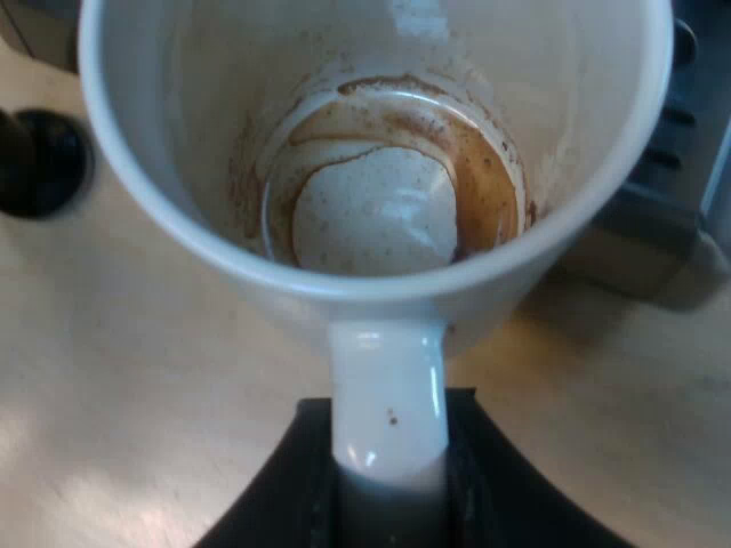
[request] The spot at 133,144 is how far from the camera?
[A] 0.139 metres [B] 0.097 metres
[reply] [B]
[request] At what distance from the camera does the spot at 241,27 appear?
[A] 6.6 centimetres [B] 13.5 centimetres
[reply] [B]
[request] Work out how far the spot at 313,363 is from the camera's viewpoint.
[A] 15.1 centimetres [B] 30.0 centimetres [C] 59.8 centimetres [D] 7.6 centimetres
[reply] [B]
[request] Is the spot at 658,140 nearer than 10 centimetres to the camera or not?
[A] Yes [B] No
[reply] [B]
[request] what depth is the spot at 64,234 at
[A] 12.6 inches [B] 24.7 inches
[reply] [A]
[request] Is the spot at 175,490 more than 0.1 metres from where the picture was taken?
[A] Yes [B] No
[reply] [A]
